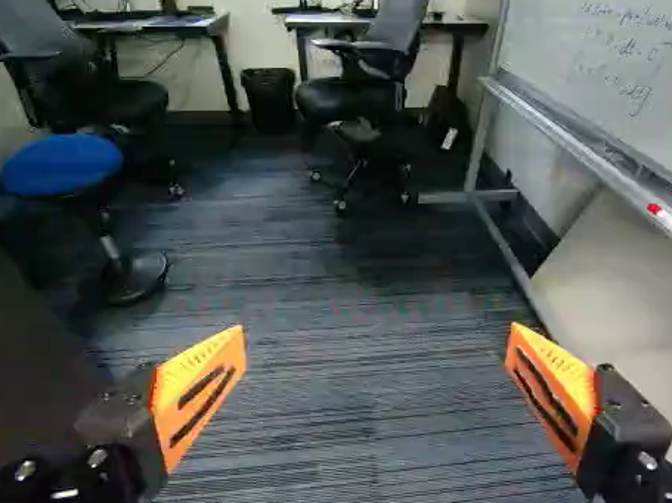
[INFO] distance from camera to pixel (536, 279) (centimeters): 133.8
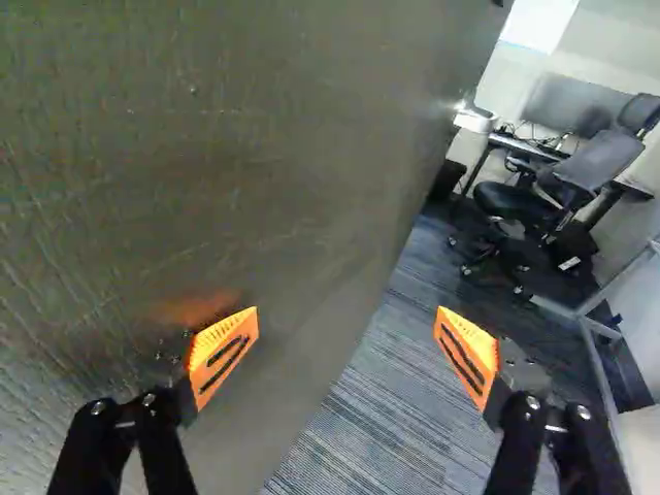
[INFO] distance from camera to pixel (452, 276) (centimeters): 170.9
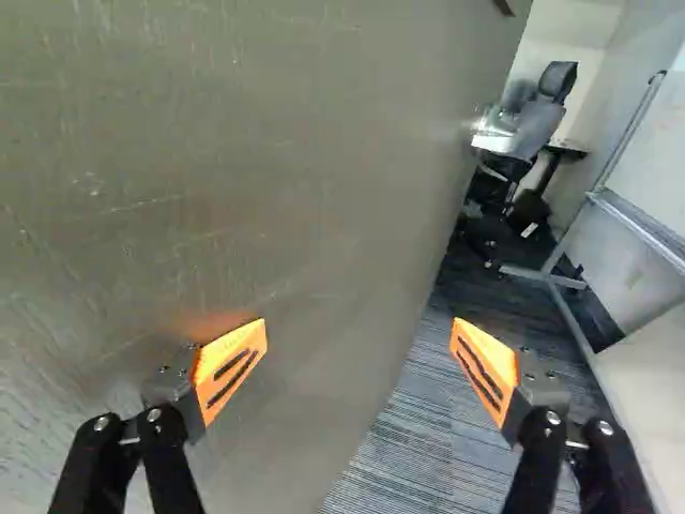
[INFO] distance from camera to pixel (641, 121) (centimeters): 113.1
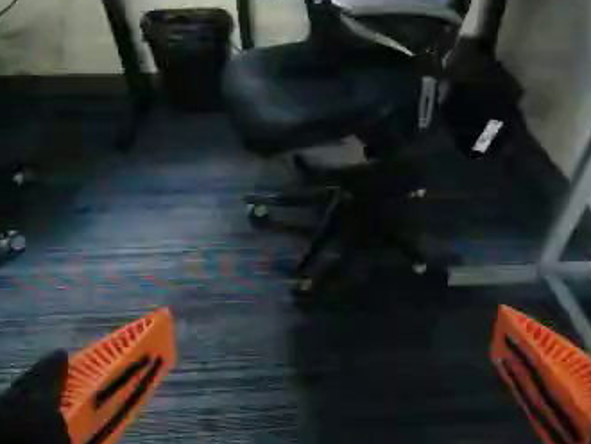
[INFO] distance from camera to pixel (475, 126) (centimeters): 175.0
